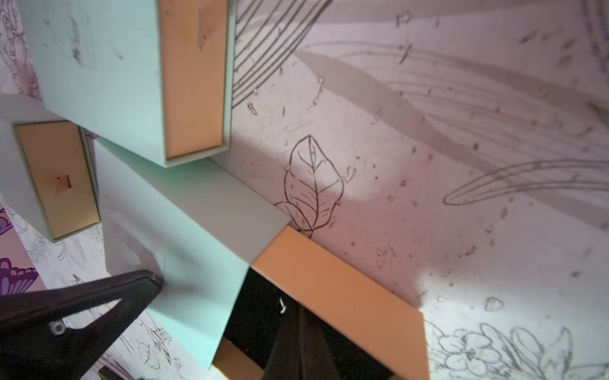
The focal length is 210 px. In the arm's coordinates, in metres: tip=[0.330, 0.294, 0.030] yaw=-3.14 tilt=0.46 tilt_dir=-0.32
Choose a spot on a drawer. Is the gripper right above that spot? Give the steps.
Drawer: pixel (134, 62)
Where the gripper would land: (317, 276)
Gap right in the picture ≈ -0.055 m
Gap up in the picture ≈ 0.092 m
Picture right, in the arm's axes = (cos(yaw), sin(yaw)) = (cos(-3.14), sin(-3.14)) = (-1.000, -0.002)
Picture up, in the arm's axes = (-sin(yaw), cos(yaw)) = (0.002, -1.000)
Move = gap right × picture right + gap up × picture up = -0.055 × (-1.000, -0.002) + 0.092 × (0.002, -1.000) = (0.055, -0.092) m
Goal = tip + move = (0.330, 0.294) + (0.055, -0.092) = (0.385, 0.202) m
Length of the move = √(0.055² + (-0.092)²) = 0.107 m
Lined up (within 0.02 m)? 0.107 ≥ 0.02, so no
